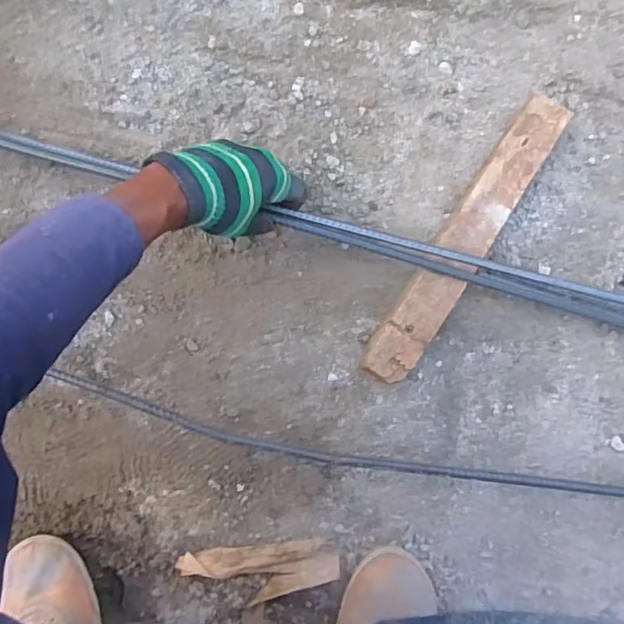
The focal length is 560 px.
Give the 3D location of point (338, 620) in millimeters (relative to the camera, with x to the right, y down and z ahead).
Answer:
(27, 312, 564)

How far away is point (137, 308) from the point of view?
0.61 m

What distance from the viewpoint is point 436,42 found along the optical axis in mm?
670

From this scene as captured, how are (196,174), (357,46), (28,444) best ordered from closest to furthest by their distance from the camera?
1. (196,174)
2. (28,444)
3. (357,46)

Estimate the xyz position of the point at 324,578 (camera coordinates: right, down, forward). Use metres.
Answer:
(0.013, 0.279, 0.584)

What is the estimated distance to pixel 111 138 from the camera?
0.61 meters

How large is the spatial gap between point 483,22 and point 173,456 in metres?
0.62

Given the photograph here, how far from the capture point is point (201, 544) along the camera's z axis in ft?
1.98

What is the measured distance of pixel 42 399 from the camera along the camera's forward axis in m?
0.59

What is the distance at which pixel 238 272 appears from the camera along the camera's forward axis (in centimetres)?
61.7

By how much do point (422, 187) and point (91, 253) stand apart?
1.308ft

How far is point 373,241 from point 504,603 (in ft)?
1.36

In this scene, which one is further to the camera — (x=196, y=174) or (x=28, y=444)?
(x=28, y=444)

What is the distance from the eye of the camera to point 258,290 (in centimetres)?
61.8

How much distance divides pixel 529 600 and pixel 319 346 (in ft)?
1.17

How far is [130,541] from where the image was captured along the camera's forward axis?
0.59 m

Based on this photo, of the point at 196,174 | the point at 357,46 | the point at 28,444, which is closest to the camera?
the point at 196,174

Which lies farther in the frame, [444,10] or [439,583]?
[444,10]

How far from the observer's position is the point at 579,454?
0.62m

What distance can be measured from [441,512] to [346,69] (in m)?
0.52

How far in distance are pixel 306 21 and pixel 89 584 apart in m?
0.66

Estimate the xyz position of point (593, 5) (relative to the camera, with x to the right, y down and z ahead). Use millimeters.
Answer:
(344, -375, 685)

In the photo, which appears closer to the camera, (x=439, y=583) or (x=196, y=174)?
(x=196, y=174)
